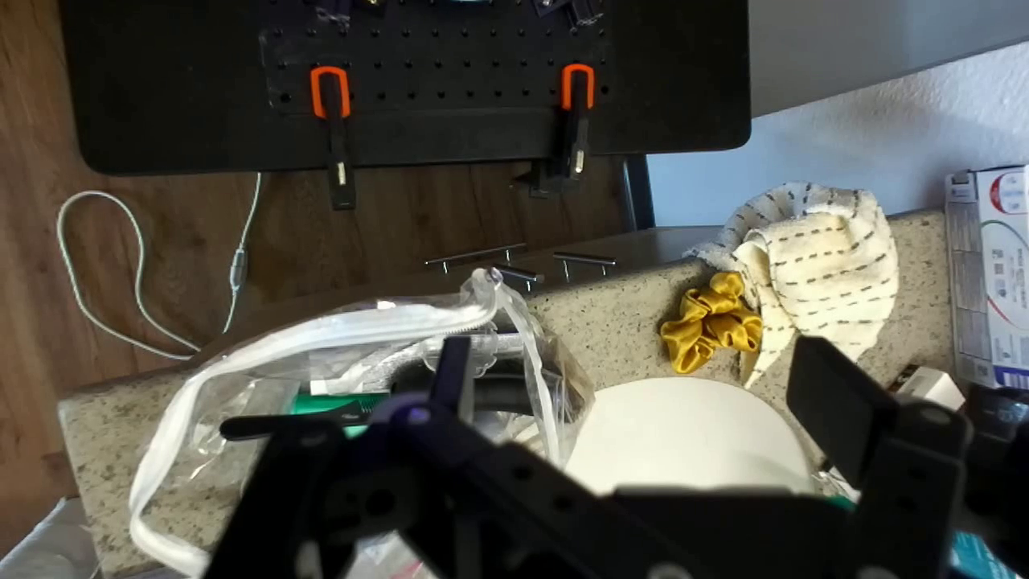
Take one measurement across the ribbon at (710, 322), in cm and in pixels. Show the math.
True size ≈ 8.8 cm
Edge pixels: (661, 341), (750, 308)
Size in pixels = √((750 − 661)² + (341 − 308)²) = 95 px
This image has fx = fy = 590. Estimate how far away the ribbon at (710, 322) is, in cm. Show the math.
Depth = focal length × true size ÷ size in pixels = 590 × 8.8 ÷ 95 = 54.7 cm
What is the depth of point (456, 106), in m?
0.513
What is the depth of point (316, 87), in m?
0.479
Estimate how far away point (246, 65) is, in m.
0.470
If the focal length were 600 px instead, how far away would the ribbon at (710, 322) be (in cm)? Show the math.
Depth = focal length × true size ÷ size in pixels = 600 × 8.8 ÷ 95 = 55.6 cm
